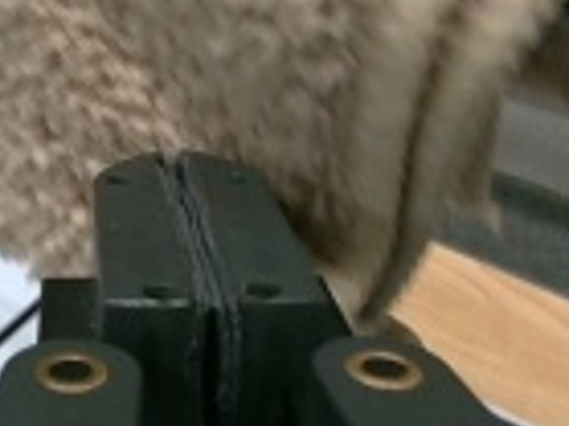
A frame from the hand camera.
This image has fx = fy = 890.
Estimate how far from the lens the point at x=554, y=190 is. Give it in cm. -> 150.1
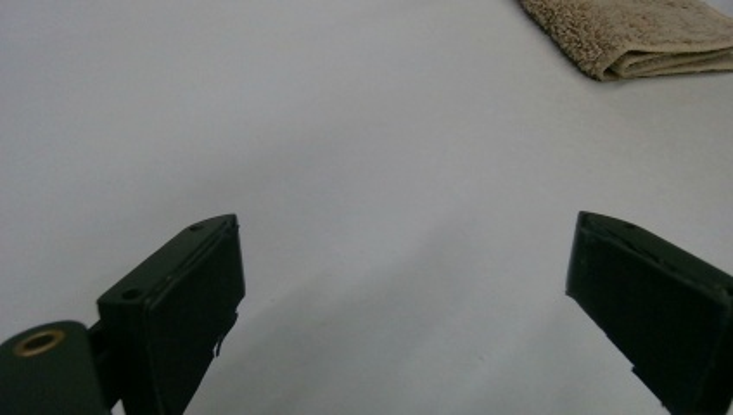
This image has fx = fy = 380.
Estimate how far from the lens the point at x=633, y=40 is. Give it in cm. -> 20.8
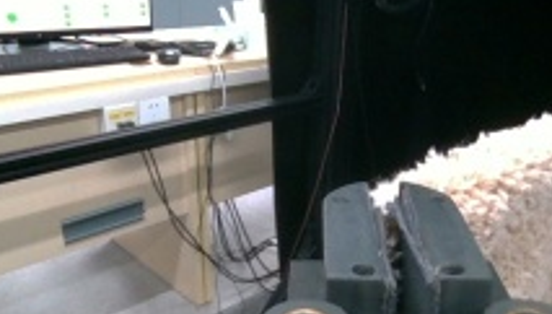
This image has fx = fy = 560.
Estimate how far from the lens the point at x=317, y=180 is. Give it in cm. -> 142.1
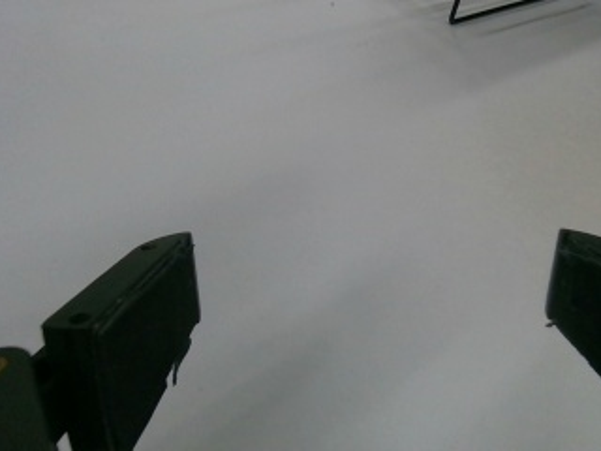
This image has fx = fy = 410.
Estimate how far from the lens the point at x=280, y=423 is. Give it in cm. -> 14.0
